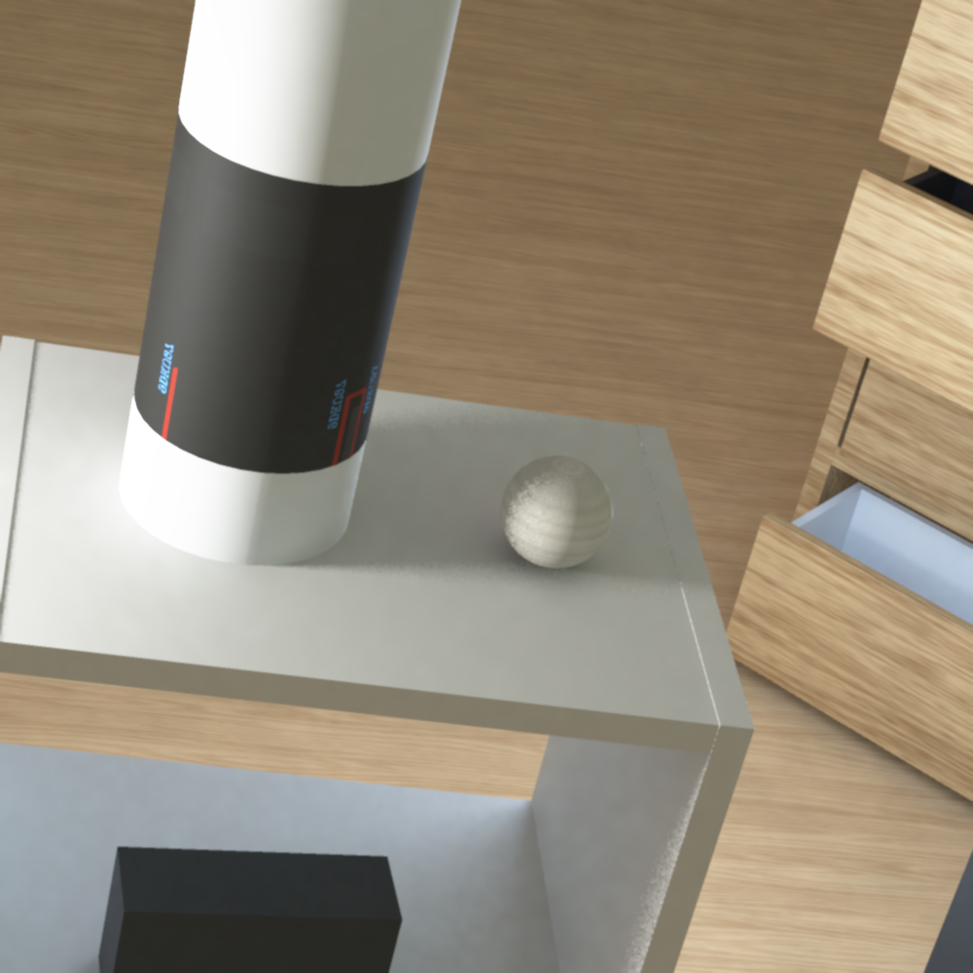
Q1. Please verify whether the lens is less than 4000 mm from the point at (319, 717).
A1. Yes.

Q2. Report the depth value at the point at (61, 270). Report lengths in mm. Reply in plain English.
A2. The z-distance from the camera to the point at (61, 270) is 2440 mm.

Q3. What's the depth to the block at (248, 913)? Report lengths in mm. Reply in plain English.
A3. The range from the camera to the block at (248, 913) is 976 mm.

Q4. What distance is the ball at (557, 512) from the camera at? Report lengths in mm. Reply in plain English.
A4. The camera's distance to the ball at (557, 512) comes out to 929 mm.

